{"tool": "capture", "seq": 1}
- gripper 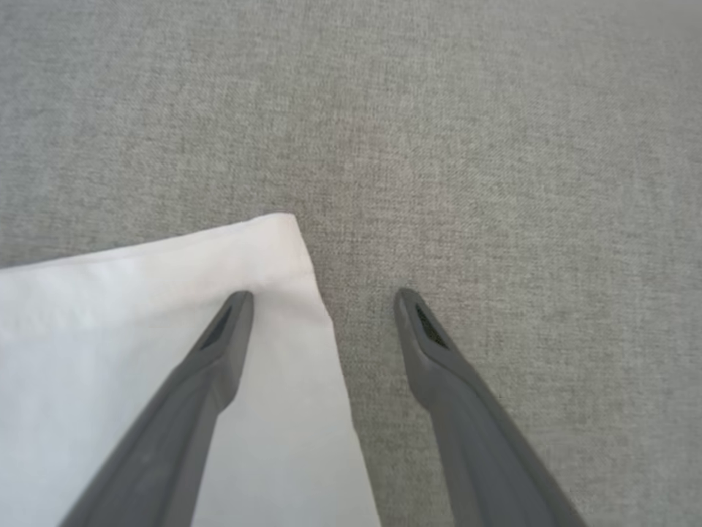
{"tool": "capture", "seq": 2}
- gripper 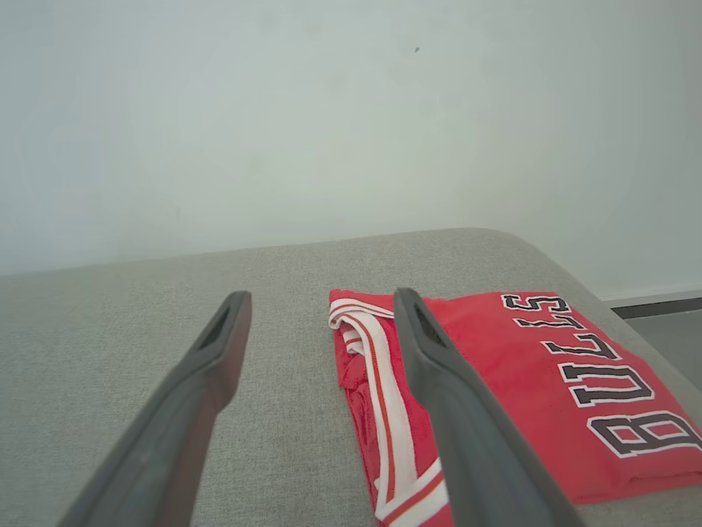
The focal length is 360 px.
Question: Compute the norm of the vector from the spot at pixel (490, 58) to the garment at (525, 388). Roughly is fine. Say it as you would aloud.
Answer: forty-seven centimetres

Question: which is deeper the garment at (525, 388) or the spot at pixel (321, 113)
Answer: the spot at pixel (321, 113)

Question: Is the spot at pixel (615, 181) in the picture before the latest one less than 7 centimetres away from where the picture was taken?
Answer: nope

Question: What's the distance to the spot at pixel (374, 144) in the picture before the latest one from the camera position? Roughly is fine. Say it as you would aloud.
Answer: fourteen centimetres

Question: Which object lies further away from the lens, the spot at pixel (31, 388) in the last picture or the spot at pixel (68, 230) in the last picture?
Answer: the spot at pixel (68, 230) in the last picture

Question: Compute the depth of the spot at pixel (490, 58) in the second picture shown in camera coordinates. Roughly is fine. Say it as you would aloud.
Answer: fifty-one centimetres

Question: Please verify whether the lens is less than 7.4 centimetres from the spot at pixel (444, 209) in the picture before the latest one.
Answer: nope

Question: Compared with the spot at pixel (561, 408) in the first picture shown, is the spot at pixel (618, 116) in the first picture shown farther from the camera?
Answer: yep

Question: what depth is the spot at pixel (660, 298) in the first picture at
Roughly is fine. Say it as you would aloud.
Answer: fourteen centimetres

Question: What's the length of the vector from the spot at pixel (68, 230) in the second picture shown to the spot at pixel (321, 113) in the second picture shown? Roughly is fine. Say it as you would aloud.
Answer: forty-five centimetres

